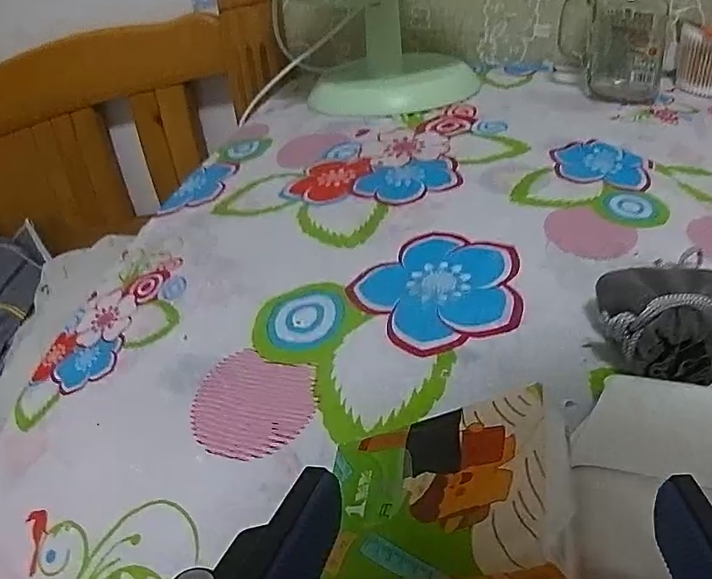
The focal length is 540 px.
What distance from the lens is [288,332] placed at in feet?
0.815

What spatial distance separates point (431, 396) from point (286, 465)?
0.202 feet

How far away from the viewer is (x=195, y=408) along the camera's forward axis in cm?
22.0

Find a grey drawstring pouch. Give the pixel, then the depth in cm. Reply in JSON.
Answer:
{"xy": [664, 320], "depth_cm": 16.8}

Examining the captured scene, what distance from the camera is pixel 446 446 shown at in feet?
0.448

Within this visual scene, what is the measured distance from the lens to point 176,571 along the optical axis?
0.161 m

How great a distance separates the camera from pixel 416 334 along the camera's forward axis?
23.3 cm

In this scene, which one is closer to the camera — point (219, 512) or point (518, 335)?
point (219, 512)

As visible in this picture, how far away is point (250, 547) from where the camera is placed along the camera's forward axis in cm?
8.4

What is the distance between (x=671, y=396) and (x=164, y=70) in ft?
2.220

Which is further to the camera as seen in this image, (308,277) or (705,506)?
(308,277)

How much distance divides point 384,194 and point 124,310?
0.175 metres

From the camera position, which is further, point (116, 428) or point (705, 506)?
point (116, 428)

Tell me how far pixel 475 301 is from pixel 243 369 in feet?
0.361

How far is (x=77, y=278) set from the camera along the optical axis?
1.778ft

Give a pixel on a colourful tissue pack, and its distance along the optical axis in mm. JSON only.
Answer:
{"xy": [463, 494], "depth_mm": 121}

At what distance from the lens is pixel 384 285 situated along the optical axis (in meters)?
0.265

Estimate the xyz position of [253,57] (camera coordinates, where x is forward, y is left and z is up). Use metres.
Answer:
(0.598, 0.135, 0.275)

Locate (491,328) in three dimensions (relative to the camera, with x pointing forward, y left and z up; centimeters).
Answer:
(22.9, -5.9, -1.7)

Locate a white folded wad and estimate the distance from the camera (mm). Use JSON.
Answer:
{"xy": [673, 451], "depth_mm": 133}

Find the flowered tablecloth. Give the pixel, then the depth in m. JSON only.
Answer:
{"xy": [402, 215], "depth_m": 0.319}
